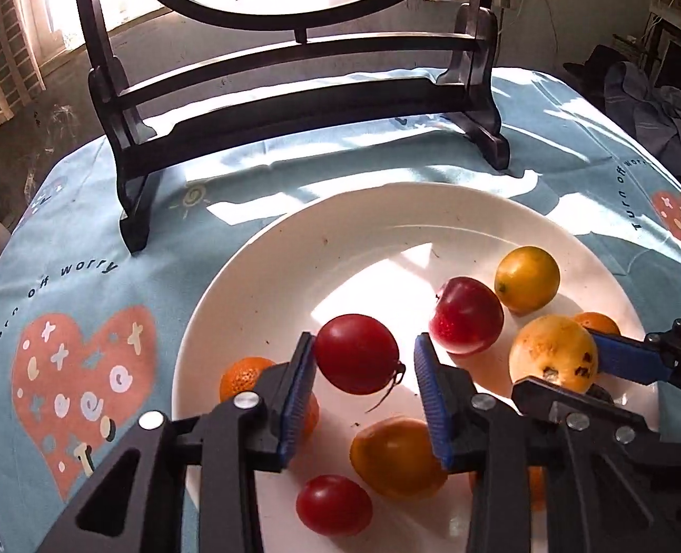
Q1. Identify the one closer to the camera: the red tomato at pixel (356, 354) or the red plum-like fruit at pixel (465, 316). Format: JSON
A1. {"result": "red tomato"}

Q2. How much is the distance from the white plate at pixel (279, 260) to the dark stand at pixel (306, 98)? [millimeters] Format: JSON
A2. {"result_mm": 162}

Q3. Let me know the depth of the yellow-orange fruit at pixel (527, 279). [millimeters] Format: JSON
A3. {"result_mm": 152}

Q4. Figure out whether the white plate at pixel (279, 260) or the smaller tomato at pixel (333, 504) is nearer the camera. Format: JSON
A4. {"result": "smaller tomato"}

Q5. Check whether the dark stand at pixel (306, 98) lies at a greater depth than point (535, 79). Format: JSON
A5. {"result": false}

Q6. Depth estimate for point (491, 61), please. [millimeters] Format: JSON
A6. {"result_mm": 228}

Q7. Relative to the camera, is point (418, 368) nearer than point (516, 179)? Format: JSON
A7. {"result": true}

